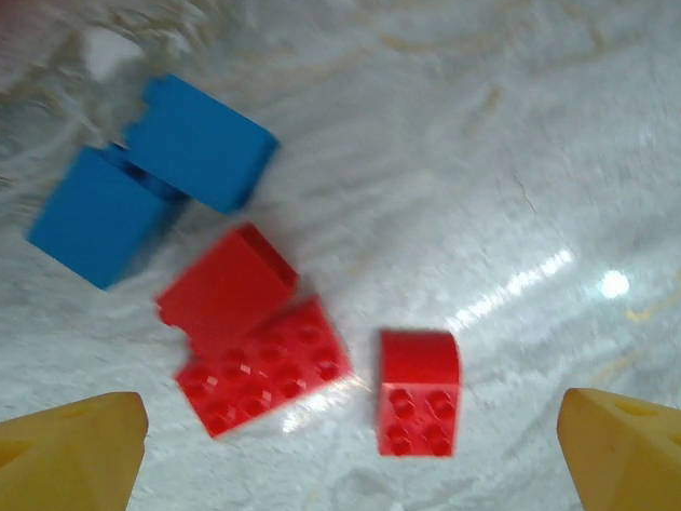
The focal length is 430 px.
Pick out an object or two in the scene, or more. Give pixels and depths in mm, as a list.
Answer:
- block [226, 288]: 147 mm

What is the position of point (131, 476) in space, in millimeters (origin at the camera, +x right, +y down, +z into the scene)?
(-44, 46, 88)

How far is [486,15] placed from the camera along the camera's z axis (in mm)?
164

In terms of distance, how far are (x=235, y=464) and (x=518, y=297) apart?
14.7 cm

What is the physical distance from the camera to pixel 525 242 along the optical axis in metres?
0.180

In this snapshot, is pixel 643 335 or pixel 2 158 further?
pixel 643 335

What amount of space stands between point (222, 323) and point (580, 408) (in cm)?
11.1

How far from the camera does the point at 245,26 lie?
6.38 inches

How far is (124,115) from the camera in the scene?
16.6cm

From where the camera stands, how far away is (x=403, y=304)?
0.182 metres

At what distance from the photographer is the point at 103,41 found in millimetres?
161

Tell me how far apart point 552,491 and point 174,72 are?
0.821 ft

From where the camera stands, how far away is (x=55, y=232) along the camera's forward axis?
14.1cm

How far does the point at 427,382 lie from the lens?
168mm

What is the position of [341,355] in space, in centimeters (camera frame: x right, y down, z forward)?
(0.0, 3.9, 16.5)

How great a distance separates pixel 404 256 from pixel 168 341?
10.7 centimetres

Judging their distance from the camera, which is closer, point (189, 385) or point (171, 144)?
point (171, 144)

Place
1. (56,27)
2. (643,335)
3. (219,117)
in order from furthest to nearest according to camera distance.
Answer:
(643,335), (56,27), (219,117)
